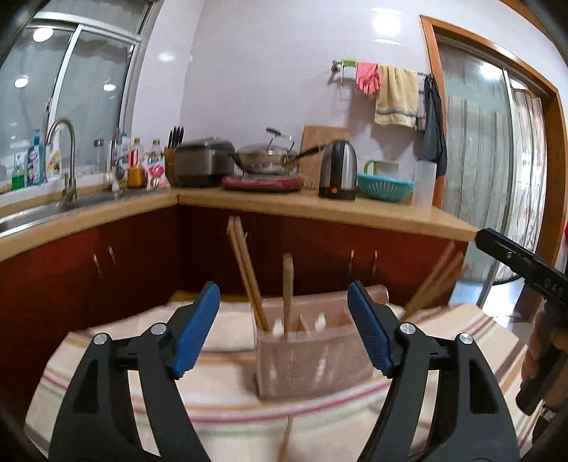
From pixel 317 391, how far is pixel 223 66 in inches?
67.00

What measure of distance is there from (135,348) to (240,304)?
442 mm

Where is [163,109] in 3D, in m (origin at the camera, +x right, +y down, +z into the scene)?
(-0.837, -0.827, 1.180)

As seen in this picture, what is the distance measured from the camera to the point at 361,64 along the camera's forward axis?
0.856 metres

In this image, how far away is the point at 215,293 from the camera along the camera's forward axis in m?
0.113

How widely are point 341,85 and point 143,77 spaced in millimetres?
1231

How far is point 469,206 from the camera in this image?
3.747 feet

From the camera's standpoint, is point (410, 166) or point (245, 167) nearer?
point (245, 167)

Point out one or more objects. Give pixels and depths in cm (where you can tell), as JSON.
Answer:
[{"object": "glass door", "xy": [476, 142]}, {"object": "kitchen counter", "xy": [320, 206], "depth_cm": 65.3}, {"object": "striped cloth", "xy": [231, 409], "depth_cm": 21.3}, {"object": "white perforated utensil basket", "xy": [312, 359], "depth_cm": 20.8}, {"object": "sink", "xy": [43, 210]}]

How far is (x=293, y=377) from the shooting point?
0.216 metres

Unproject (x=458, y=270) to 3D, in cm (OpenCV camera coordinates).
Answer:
(20.9, 4.9, 19.8)

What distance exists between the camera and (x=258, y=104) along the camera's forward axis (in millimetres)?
1173

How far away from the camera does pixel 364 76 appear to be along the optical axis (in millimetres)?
848

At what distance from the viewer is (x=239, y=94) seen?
1.188 meters

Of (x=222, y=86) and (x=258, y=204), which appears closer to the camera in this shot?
(x=258, y=204)

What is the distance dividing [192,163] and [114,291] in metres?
0.623

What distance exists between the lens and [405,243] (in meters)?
0.589
